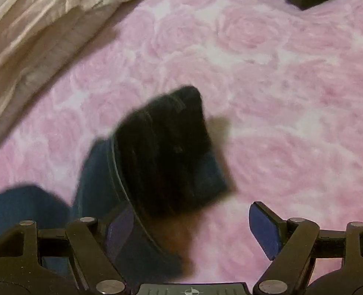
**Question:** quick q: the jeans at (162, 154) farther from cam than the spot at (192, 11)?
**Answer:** No.

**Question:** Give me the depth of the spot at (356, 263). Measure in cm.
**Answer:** 6.0 cm.

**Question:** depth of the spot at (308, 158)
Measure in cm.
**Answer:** 33.8 cm.

